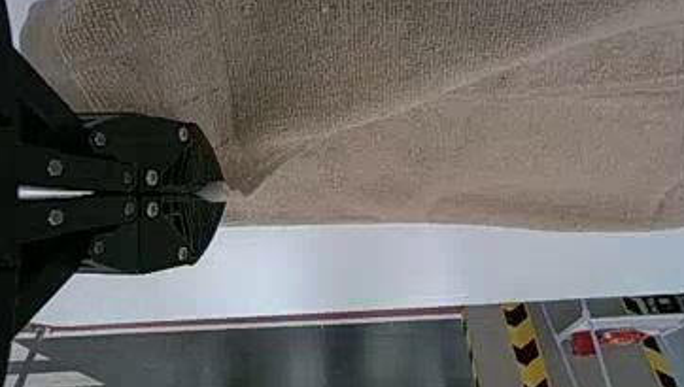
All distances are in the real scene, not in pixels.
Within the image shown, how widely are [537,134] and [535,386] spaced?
2008mm

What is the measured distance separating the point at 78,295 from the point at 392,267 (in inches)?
12.94

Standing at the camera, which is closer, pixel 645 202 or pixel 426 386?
pixel 645 202

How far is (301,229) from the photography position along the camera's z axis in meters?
0.362

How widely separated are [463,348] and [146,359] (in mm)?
2769

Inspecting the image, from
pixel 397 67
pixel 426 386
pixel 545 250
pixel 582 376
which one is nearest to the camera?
pixel 397 67

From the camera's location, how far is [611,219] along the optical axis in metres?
0.342

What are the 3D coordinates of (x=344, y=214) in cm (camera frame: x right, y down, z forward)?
(0.3, 1.7, 33.0)

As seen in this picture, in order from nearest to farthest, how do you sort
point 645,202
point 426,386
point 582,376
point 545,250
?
1. point 645,202
2. point 545,250
3. point 582,376
4. point 426,386

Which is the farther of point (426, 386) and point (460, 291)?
point (426, 386)

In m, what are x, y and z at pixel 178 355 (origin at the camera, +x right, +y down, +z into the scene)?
(-1.359, 1.356, 3.478)

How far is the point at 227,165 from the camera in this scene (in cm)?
25.5

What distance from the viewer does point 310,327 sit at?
304.0 cm

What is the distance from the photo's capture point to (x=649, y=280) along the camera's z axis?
0.504m

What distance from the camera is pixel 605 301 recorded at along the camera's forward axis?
212.5 centimetres

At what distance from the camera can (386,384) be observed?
4888 millimetres

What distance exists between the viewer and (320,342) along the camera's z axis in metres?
3.353

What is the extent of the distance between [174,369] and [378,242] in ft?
13.381

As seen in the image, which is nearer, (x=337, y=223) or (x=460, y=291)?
(x=337, y=223)

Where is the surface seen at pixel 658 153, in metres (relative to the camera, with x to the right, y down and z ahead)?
(0.239, -0.030, 0.296)

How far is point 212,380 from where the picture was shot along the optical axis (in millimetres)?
4278

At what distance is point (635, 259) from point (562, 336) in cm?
169.6

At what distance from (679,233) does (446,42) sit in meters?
0.398
